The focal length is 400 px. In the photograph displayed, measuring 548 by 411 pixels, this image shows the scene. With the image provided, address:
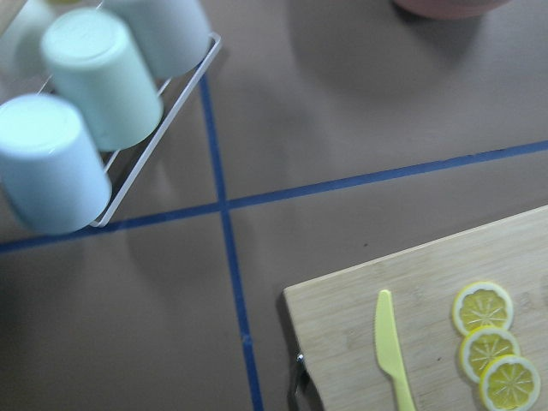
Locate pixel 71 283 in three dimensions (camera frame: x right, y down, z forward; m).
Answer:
(-0.202, 0.076, 0.397)

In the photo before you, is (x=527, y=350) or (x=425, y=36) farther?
(x=425, y=36)

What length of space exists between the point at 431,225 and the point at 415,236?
2.0 cm

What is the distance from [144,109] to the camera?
0.306 metres

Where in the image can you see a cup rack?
(163, 125)

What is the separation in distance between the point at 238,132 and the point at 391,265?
8.11 inches

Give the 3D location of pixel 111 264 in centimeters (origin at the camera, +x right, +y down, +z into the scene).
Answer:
(-16.3, 5.7, 40.0)

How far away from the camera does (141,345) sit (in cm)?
39.1

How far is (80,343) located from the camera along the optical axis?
0.389 meters

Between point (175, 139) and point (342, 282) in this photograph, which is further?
point (175, 139)

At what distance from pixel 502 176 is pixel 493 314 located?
0.143 m

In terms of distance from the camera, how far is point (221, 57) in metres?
0.427

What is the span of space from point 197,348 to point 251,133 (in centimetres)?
22.5

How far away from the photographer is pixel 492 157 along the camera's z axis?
0.420 meters

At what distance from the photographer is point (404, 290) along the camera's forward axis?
38.8 centimetres

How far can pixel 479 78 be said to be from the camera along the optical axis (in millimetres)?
429

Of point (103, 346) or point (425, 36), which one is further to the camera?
point (425, 36)

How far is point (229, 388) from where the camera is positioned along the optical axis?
0.387 meters
